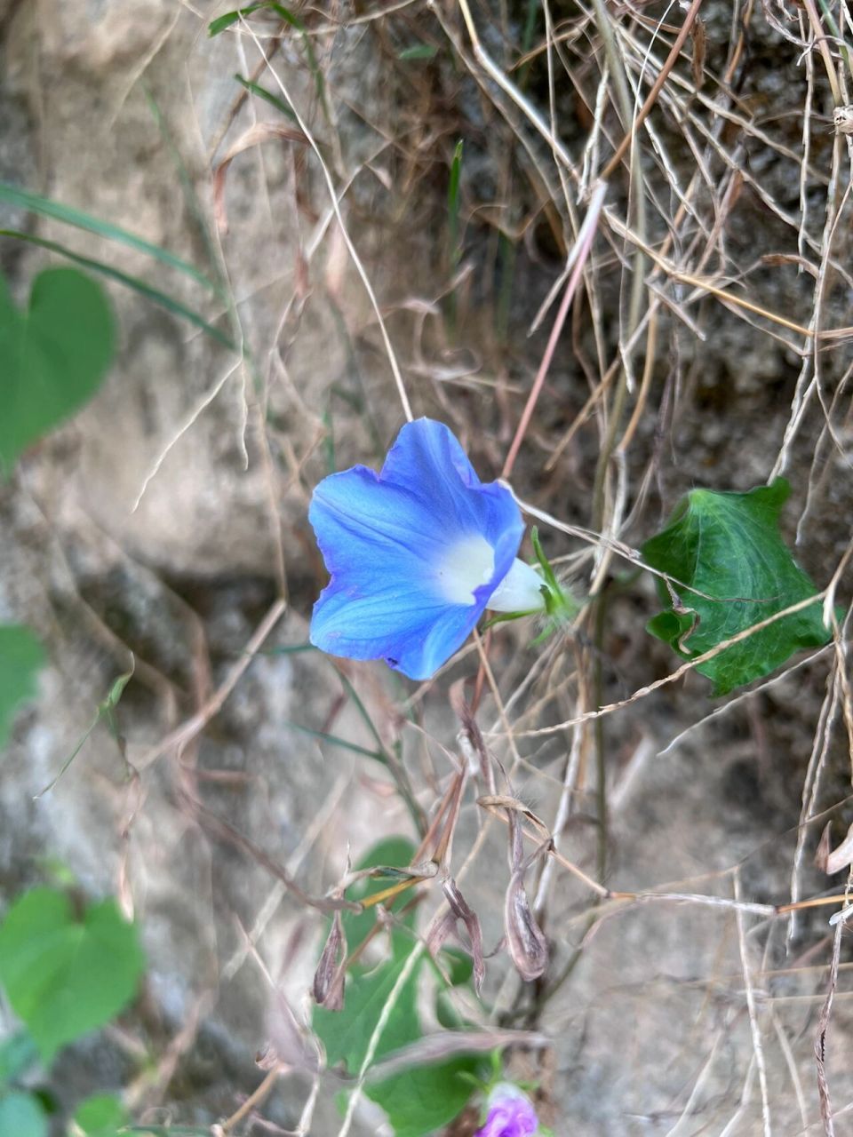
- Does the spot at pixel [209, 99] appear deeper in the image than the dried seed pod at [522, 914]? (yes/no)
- Yes.
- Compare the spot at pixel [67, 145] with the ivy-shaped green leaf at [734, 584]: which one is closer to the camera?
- The ivy-shaped green leaf at [734, 584].
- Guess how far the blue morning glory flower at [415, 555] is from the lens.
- 26.1 cm.
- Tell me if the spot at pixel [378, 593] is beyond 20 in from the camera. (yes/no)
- No.
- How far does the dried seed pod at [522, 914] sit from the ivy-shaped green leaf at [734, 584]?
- 7.2 cm.
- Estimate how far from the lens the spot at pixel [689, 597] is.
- 24.5 cm.
